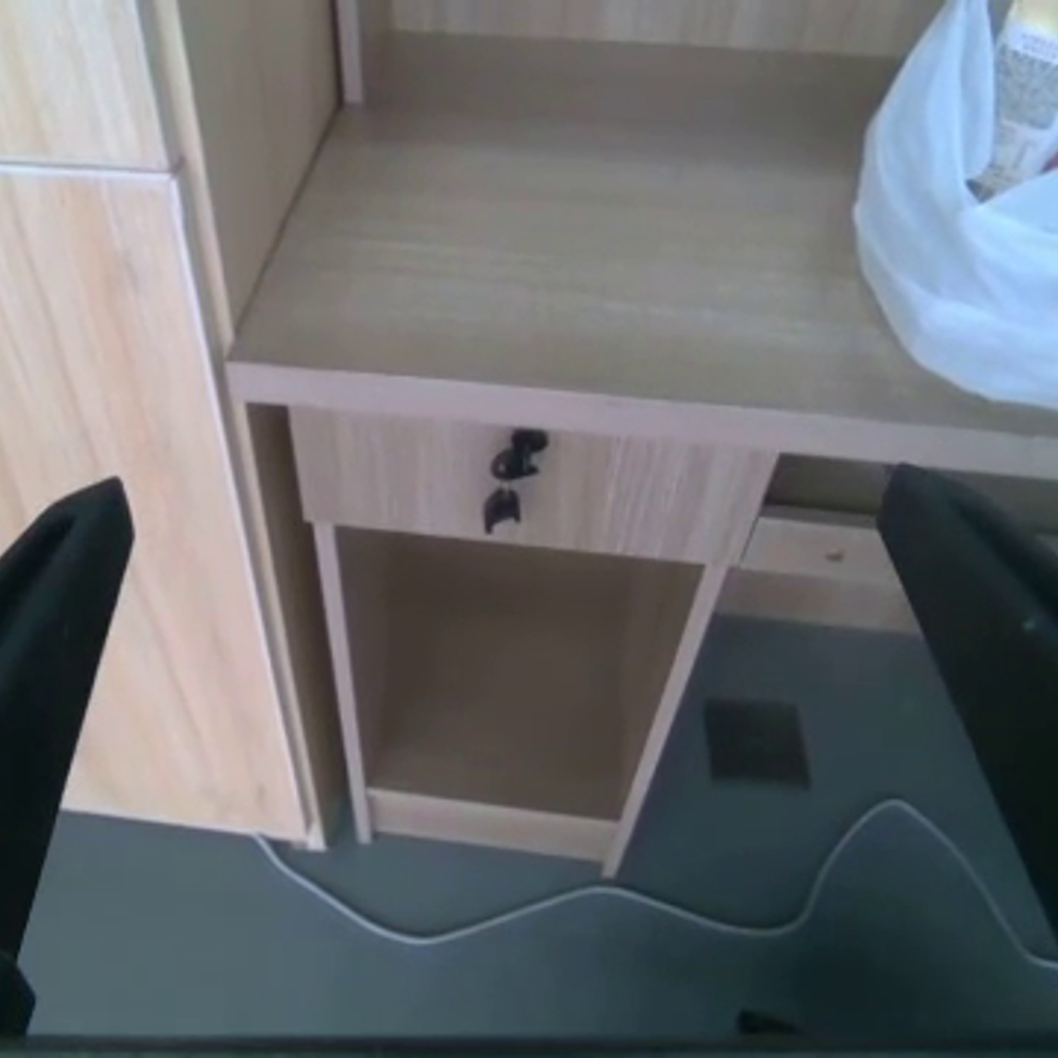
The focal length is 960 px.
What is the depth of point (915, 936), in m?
0.94
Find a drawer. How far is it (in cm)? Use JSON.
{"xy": [636, 498], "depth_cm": 55.6}
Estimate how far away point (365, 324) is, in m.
0.53
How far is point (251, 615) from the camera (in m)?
0.67
